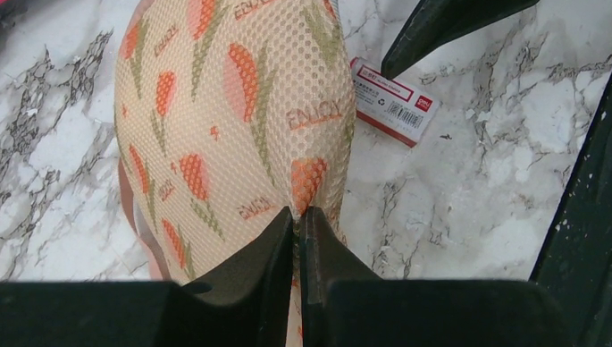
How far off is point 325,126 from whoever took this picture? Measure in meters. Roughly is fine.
0.13 m
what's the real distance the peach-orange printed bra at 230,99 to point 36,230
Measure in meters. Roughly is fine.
0.24 m
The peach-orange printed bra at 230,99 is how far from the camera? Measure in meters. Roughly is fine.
0.16 m
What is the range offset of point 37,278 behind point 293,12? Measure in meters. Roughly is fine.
0.15 m
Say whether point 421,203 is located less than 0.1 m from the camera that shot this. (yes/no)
no
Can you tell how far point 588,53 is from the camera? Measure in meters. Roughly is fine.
0.29 m
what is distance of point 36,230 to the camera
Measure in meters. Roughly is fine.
0.30 m
